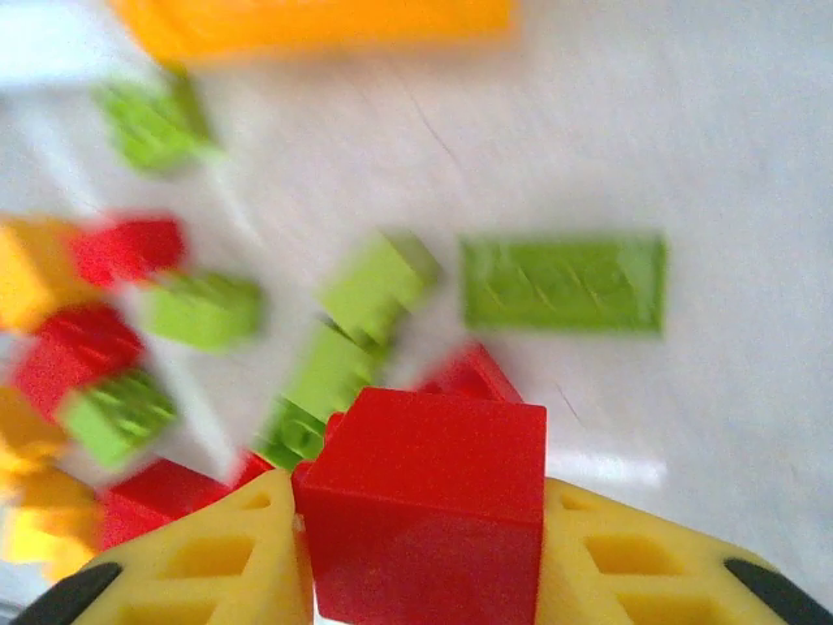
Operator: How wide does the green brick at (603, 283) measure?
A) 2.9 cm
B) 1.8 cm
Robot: A
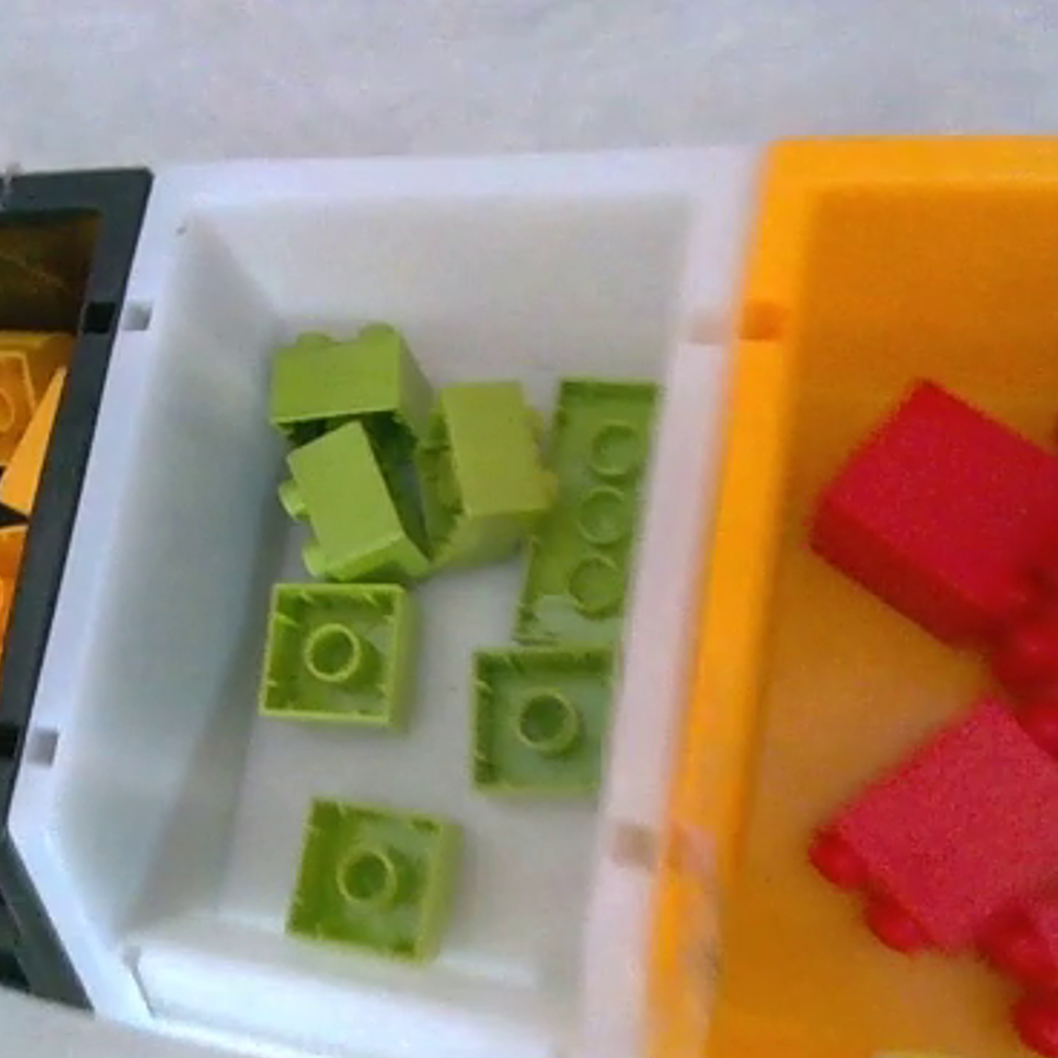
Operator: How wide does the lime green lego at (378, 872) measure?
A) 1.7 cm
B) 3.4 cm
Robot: B
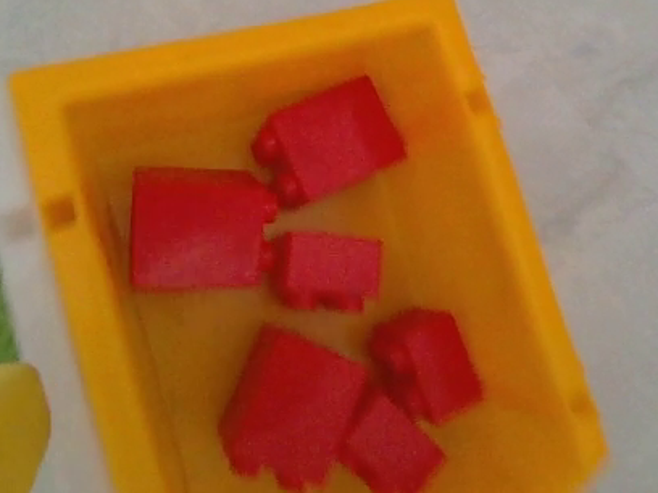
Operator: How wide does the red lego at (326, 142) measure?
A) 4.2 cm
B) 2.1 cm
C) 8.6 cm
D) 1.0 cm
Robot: A
